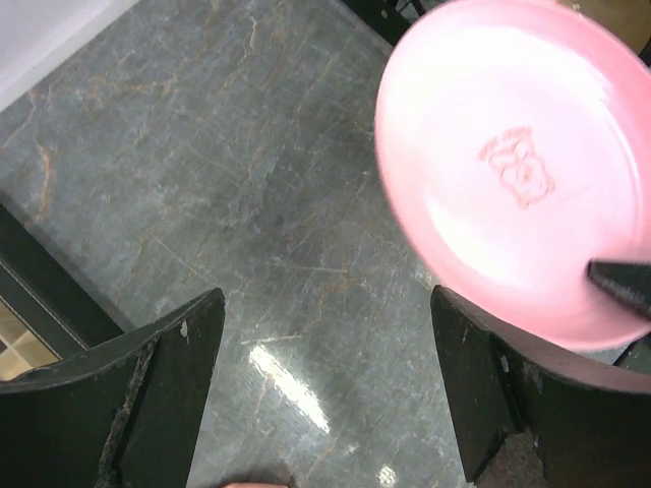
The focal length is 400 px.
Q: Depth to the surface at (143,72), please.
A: 45.5cm
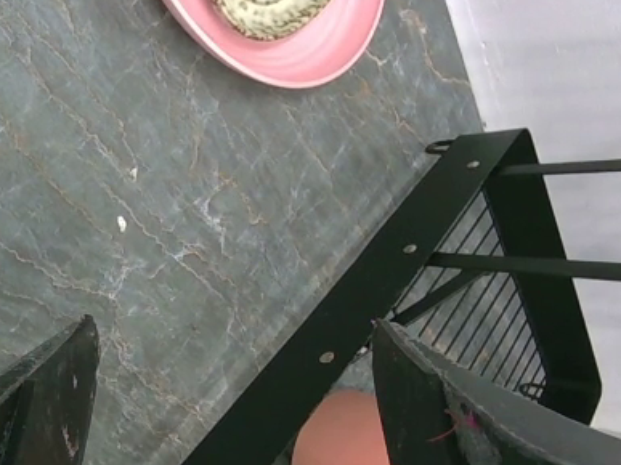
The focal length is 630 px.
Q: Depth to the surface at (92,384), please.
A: 13.8cm
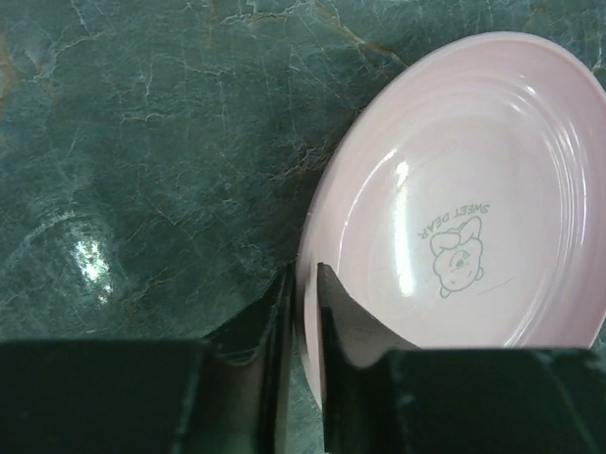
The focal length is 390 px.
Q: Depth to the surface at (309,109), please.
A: 15.6cm
